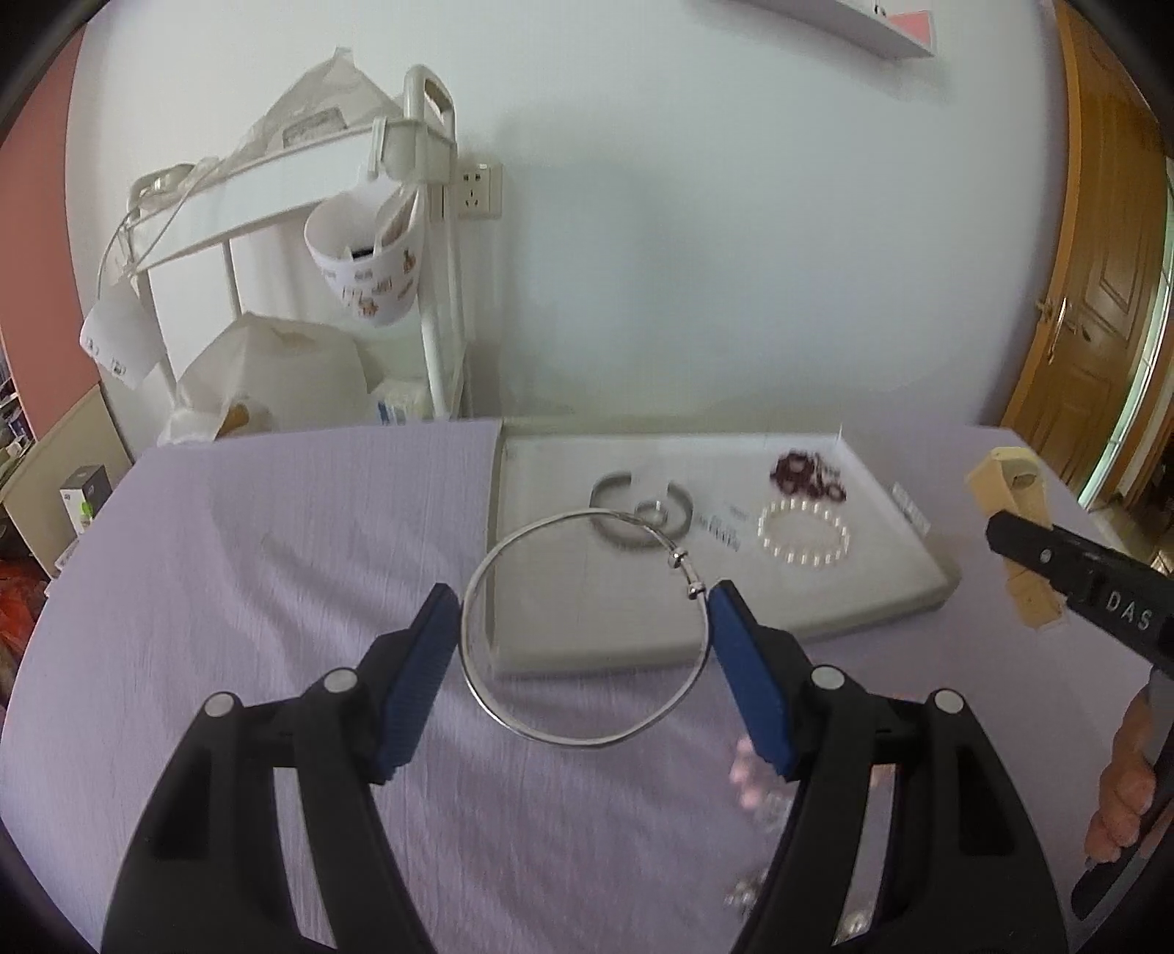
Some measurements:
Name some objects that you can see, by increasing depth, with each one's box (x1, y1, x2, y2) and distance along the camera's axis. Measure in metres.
white tray: [486, 426, 958, 674], 0.239 m
pearl bracelet: [757, 497, 850, 568], 0.267 m
white hanging bucket: [305, 178, 428, 326], 0.275 m
white metal rack: [126, 65, 466, 419], 0.292 m
silver ring: [633, 499, 669, 530], 0.293 m
silver ring: [588, 472, 694, 550], 0.303 m
white plastic bag: [159, 313, 369, 444], 0.407 m

